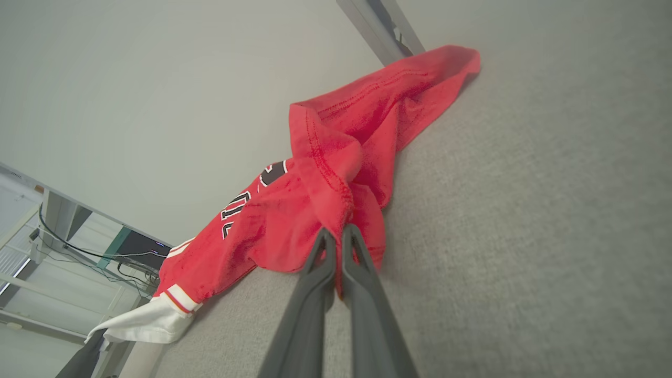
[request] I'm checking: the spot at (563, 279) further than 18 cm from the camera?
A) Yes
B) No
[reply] B) No
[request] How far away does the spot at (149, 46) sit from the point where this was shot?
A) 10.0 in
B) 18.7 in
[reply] B) 18.7 in
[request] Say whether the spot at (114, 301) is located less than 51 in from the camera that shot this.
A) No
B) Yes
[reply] A) No
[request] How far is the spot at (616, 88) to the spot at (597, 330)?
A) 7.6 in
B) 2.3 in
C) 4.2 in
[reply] C) 4.2 in
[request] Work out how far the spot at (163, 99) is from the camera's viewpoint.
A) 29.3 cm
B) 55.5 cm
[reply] B) 55.5 cm
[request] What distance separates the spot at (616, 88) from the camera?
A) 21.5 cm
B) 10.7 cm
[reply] B) 10.7 cm
